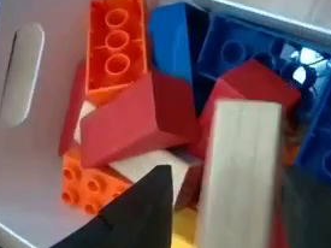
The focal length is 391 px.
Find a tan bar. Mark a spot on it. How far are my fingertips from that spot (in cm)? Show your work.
Where the fingertips would meet: at (225, 184), depth ≈ 11.0 cm
Tan bar: at (234, 202), depth ≈ 13.6 cm
Forward = object depth − fingertip depth = 13.6 − 11.0 = 2.6 cm
Right of the fingertips ≈ 0.6 cm
Down from the fingertips ≈ 1.1 cm
Total distance = √(forward² + right² + down²) = √(2.6² + 0.6² + 1.1²) = 2.9 cm
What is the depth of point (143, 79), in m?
0.179
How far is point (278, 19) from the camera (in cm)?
14.9
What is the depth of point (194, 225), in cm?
17.6
